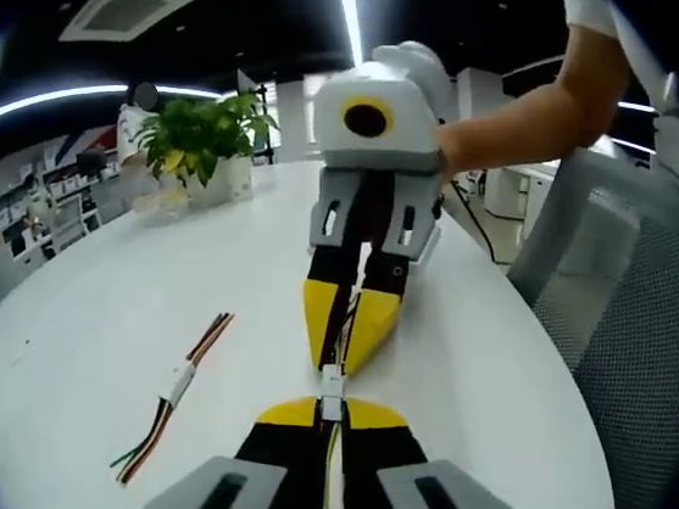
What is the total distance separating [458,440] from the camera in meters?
0.094

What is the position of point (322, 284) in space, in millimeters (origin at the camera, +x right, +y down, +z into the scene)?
(-9, 16, 140)

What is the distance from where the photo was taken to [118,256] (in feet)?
1.189

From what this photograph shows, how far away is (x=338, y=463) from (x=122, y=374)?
171mm

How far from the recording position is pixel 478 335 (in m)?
0.164

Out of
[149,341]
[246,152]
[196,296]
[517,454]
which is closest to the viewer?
[517,454]

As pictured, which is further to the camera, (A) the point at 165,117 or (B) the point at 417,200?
(A) the point at 165,117

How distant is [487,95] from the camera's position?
361.8 cm

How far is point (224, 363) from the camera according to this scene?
0.493ft

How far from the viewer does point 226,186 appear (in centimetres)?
59.4

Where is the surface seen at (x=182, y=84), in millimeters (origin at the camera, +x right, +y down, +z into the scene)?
(-3030, -3468, 3542)

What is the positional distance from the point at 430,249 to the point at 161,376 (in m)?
0.198

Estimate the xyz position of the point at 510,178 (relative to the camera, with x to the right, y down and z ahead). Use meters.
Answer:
(2.274, -1.079, 2.799)

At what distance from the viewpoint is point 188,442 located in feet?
0.304

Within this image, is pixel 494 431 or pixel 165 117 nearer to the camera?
pixel 494 431

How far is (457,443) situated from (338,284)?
109mm

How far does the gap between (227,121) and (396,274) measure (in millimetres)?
596

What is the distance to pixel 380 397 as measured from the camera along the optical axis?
12.6 cm

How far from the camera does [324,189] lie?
0.170 meters

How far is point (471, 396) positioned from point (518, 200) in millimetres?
3761

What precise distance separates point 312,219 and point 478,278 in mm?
183

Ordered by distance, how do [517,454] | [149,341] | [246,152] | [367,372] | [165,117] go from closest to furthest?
[517,454]
[367,372]
[149,341]
[165,117]
[246,152]

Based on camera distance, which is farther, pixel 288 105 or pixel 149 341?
pixel 288 105
